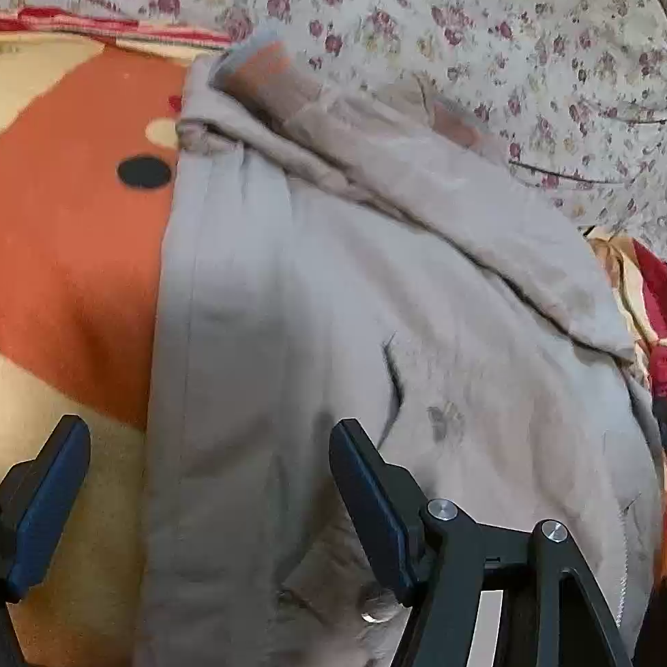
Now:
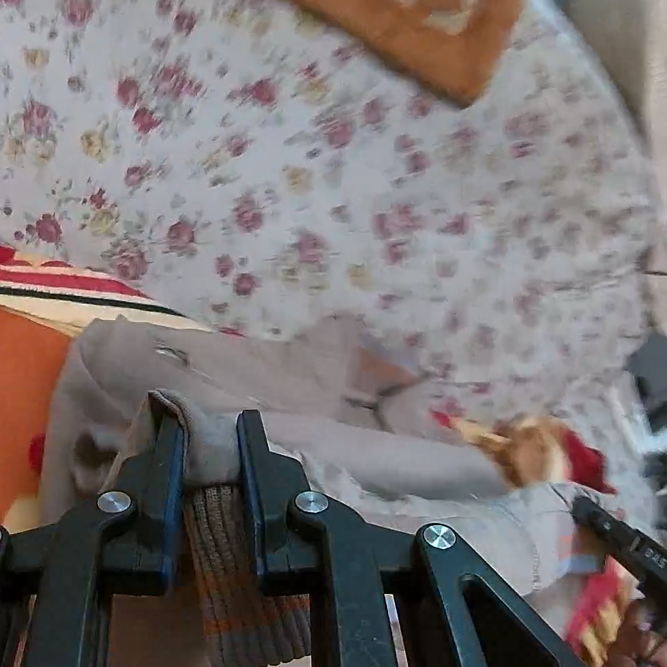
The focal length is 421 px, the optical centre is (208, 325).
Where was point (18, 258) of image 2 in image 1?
[142, 24]
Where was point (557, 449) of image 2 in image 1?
[632, 263]
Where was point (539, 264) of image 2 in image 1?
[582, 84]
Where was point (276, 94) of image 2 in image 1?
out of view
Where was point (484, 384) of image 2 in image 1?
[551, 175]
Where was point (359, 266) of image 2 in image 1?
[425, 40]
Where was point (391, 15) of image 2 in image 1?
out of view
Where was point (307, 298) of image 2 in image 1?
[386, 60]
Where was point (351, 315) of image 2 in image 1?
[425, 78]
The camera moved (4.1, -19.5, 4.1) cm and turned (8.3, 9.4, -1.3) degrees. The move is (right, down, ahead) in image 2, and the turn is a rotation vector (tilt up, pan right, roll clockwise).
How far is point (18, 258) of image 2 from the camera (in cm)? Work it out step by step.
Same point in image 1: (142, 24)
Lens distortion: too large to triangulate
Depth by eye ≈ 32.5 cm
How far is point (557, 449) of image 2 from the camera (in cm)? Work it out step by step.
Same point in image 1: (632, 263)
Lens distortion: too large to triangulate
Depth by eye ≈ 43.2 cm
